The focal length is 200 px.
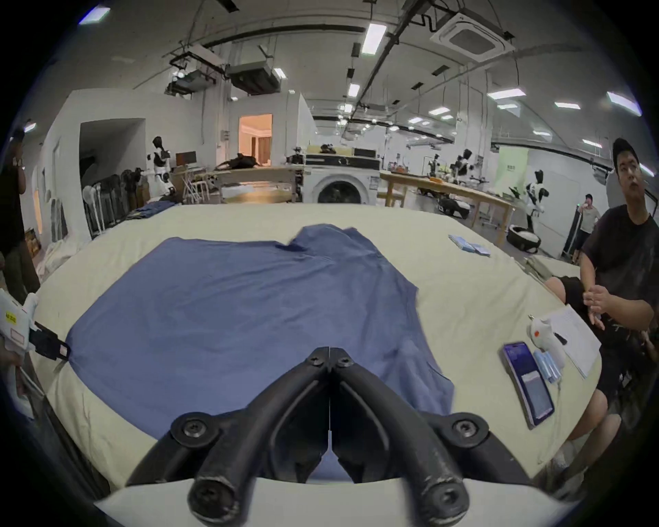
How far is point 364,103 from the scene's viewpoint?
6335mm

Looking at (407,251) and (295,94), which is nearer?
(407,251)

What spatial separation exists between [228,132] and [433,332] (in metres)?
7.21

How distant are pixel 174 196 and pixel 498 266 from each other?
4361mm

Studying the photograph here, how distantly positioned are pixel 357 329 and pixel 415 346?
8.6 centimetres

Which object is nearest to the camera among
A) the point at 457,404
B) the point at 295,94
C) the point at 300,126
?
the point at 457,404

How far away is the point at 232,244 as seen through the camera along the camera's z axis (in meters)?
0.47

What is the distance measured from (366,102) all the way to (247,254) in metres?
9.13

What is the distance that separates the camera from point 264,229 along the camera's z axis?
60.5 centimetres

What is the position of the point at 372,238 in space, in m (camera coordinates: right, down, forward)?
(0.132, -0.077, 0.586)

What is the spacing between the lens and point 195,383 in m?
0.17

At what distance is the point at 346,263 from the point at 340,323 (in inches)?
6.19

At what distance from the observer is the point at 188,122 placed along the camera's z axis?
367.0 centimetres

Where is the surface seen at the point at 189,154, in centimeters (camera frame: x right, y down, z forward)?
(-383.1, -299.9, 390.6)

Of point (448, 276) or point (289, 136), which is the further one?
point (289, 136)

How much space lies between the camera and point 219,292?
31.2 cm

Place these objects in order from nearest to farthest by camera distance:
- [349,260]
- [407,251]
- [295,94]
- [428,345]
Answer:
1. [428,345]
2. [349,260]
3. [407,251]
4. [295,94]

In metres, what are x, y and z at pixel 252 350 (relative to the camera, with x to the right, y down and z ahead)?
(-0.101, 0.114, 0.227)

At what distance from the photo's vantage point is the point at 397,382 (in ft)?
0.64

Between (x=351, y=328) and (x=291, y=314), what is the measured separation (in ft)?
0.30

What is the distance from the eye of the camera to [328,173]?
1.36 m

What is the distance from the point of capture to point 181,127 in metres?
3.49

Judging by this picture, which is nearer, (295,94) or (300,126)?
(295,94)
